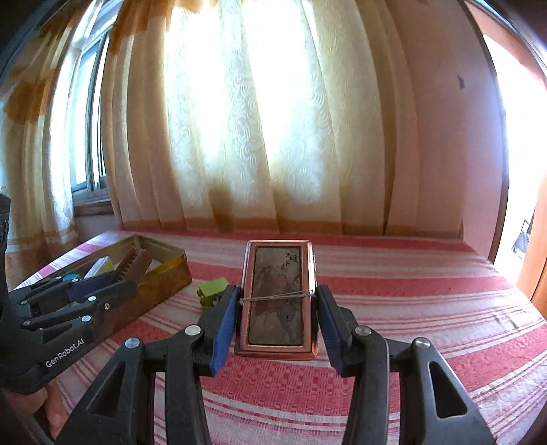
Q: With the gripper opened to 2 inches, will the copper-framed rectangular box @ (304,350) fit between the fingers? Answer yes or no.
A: yes
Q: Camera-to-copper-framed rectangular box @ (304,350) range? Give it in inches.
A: 3.6
